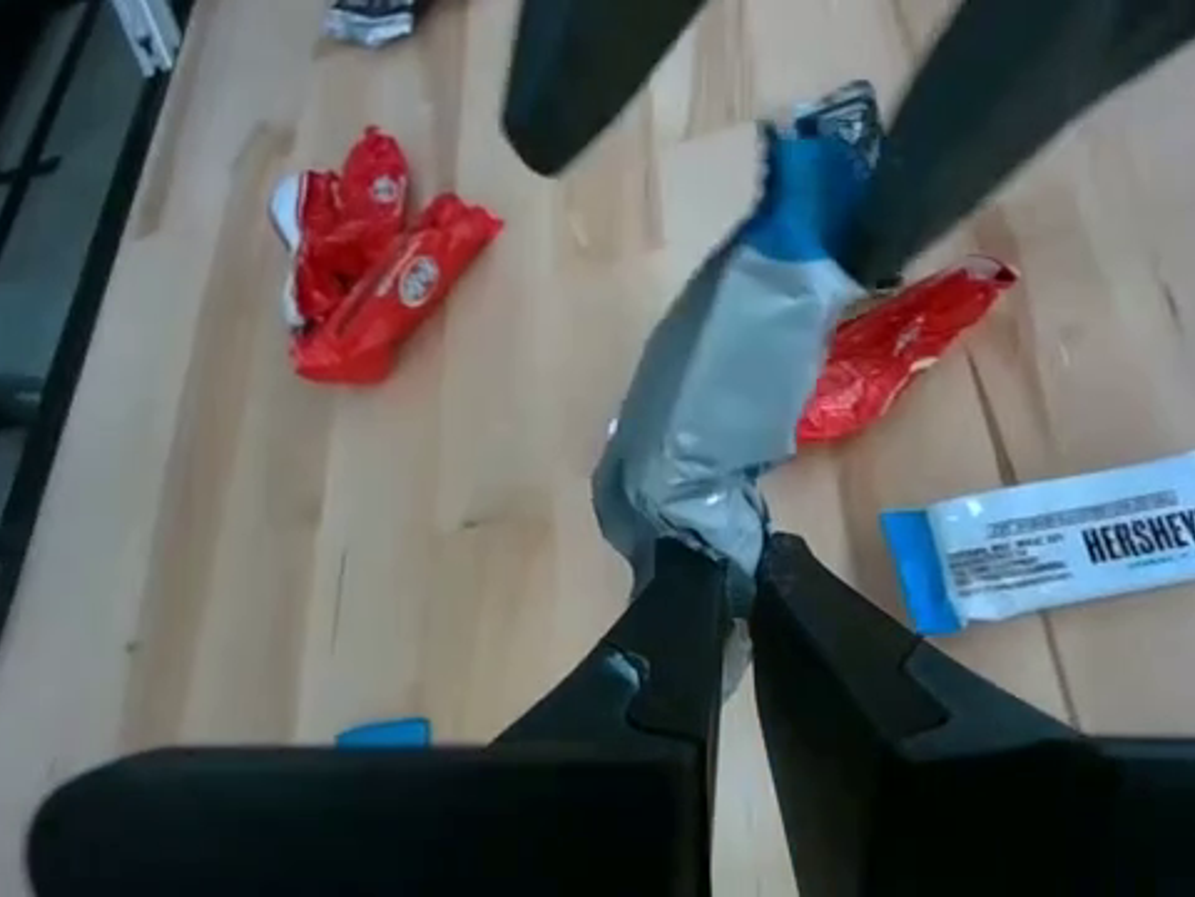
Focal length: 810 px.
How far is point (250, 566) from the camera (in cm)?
28.1
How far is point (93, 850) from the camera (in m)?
0.04
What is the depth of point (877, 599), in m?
0.21
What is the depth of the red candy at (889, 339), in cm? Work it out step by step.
True size ≈ 2.2 cm
Edges: (864, 314), (921, 371)
Size in pixels = √((921 - 864)² + (371 - 314)²) = 81 px
Depth = focal length · true size / size in pixels = 810 · 2.2 / 81 = 22.0 cm
